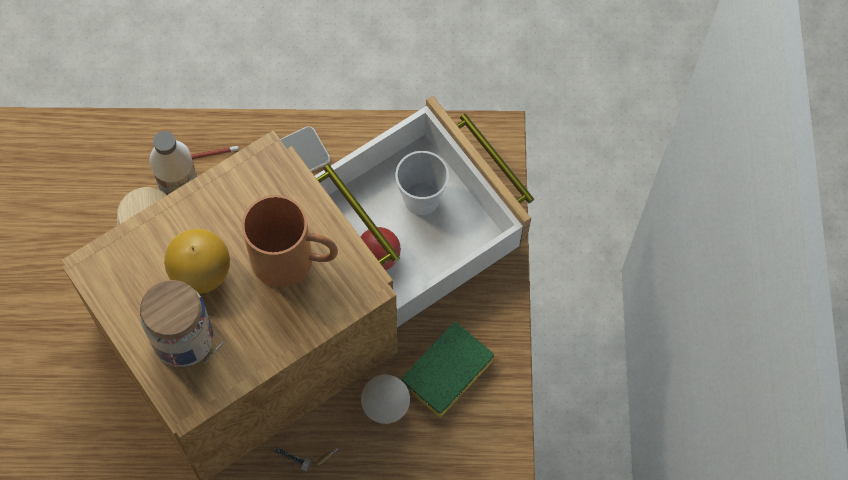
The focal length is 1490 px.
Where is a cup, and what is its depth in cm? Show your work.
Location: (422, 181)
Edge pixels: (422, 151), (422, 214)
Apparent span = 214 - 151 = 63 px
True span ~ 9.0 cm
Depth = focal length * true span / apparent span = 1490 * 9.0 / 63 = 212.9 cm
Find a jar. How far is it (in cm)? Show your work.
Location: (176, 323)
Edge pixels: (147, 337), (205, 308)
Apparent span = sqrt((205 - 147)**2 + (337 - 308)**2) = 65 px
True span ~ 7.6 cm
Depth = focal length * true span / apparent span = 1490 * 7.6 / 65 = 174.2 cm
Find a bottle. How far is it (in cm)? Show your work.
Location: (171, 162)
Edge pixels: (151, 167), (189, 153)
Apparent span = sqrt((189 - 151)**2 + (167 - 153)**2) = 40 px
True span ~ 5.6 cm
Depth = focal length * true span / apparent span = 1490 * 5.6 / 40 = 208.6 cm
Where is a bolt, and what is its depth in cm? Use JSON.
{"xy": [303, 462], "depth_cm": 201.8}
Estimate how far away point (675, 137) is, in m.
2.30
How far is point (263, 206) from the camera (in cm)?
182.5
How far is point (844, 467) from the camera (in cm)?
144.8
